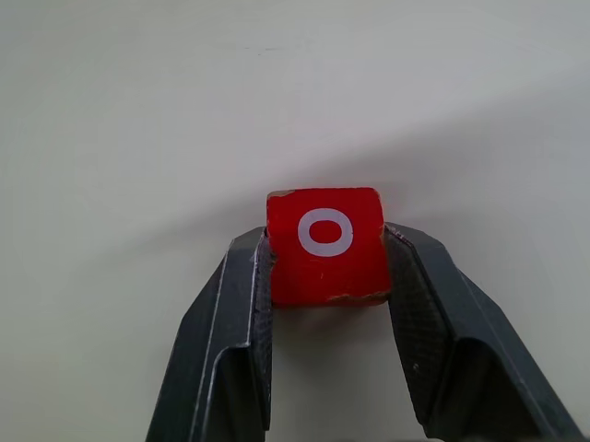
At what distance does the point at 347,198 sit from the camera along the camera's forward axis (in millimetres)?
99

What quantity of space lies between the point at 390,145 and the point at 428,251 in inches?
2.14

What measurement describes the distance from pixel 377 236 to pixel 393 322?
0.071ft

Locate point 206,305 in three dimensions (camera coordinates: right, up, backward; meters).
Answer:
(-0.015, -0.015, -0.066)

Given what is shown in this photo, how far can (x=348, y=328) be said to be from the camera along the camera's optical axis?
102mm

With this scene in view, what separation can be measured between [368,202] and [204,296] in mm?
52

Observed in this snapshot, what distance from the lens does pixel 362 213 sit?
0.319ft

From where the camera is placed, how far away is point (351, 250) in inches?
3.64

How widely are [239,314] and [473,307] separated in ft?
0.133

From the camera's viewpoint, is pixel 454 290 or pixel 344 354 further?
pixel 344 354

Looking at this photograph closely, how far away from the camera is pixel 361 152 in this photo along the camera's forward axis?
0.119 meters

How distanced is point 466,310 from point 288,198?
5.4cm

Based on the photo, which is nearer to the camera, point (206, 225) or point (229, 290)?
point (229, 290)

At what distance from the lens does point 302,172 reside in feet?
0.388

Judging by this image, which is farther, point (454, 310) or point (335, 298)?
point (335, 298)

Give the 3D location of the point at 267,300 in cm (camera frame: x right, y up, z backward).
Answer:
(-0.5, -1.8, -8.0)

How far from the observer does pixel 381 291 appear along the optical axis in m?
0.088

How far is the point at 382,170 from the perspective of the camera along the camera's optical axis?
0.382 feet

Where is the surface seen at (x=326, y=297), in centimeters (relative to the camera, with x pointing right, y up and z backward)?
(0.8, -1.9, -8.8)

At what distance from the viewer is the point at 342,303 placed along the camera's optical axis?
8.8cm
